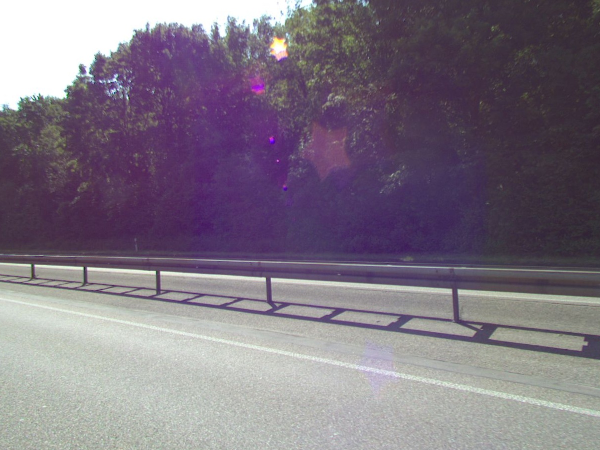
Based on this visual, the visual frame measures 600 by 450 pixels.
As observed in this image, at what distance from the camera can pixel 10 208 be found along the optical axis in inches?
2366

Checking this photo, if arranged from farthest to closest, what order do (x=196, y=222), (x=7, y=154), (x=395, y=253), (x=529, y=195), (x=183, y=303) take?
(x=7, y=154), (x=196, y=222), (x=395, y=253), (x=529, y=195), (x=183, y=303)

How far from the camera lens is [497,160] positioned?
21859 mm

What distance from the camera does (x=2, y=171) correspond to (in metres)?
63.9

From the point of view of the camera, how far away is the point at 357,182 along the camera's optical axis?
26887mm

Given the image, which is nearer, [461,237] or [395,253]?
[461,237]

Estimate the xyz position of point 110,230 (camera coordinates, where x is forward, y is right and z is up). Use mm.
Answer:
(46365, -17765, -490)

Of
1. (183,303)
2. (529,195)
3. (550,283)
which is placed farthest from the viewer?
(529,195)

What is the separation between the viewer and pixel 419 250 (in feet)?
79.7

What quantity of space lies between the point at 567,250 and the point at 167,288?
16.0 meters

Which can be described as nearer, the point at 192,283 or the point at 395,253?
the point at 192,283

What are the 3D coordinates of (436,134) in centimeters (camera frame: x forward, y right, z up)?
(2654, 725, 465)

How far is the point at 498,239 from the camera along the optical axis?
2233 centimetres

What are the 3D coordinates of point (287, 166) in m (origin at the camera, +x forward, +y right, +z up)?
(33.40, -0.83, 3.82)

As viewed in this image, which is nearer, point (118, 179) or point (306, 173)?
point (306, 173)

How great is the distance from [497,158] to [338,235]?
9.22 metres

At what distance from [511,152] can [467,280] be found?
18123 mm

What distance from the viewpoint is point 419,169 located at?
2634 centimetres

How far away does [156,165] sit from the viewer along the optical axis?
42.5 m

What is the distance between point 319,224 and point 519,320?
2183 centimetres

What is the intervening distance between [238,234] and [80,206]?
21698 mm

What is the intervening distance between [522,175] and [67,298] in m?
18.4

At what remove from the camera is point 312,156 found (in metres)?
28.9
